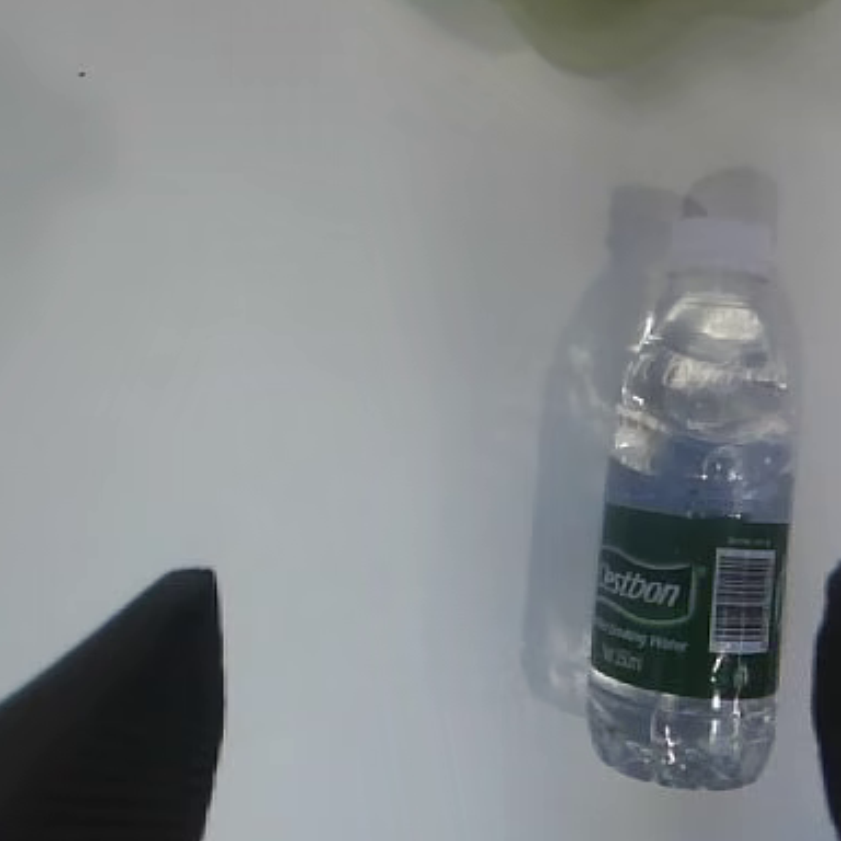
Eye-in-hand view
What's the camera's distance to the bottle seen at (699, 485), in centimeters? Around 32.6 centimeters.
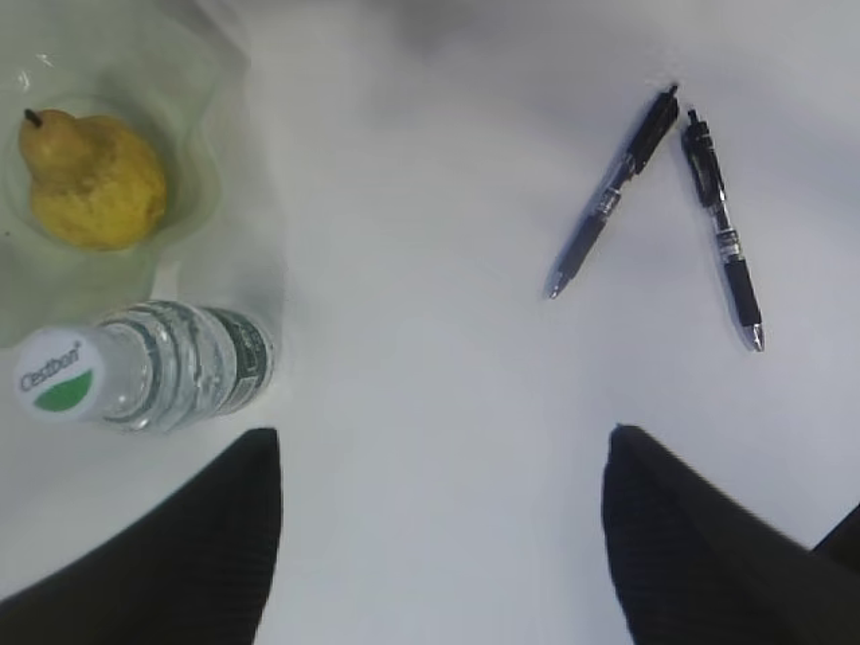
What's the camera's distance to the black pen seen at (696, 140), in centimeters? Around 39.0 centimeters.
